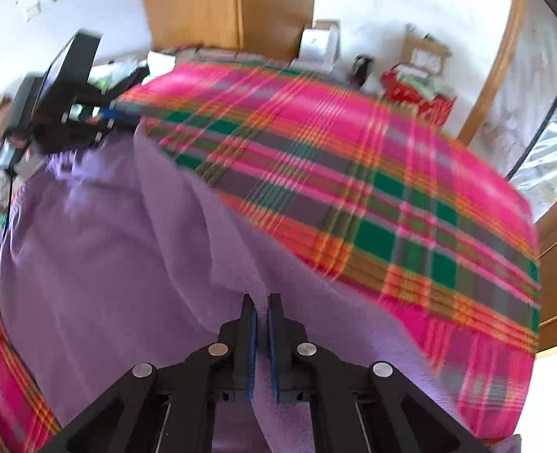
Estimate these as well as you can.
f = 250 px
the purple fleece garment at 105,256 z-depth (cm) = 17.7
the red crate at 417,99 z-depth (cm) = 76.9
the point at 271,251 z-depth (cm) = 15.9
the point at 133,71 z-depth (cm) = 66.4
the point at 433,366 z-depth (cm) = 15.0
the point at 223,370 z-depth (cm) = 7.1
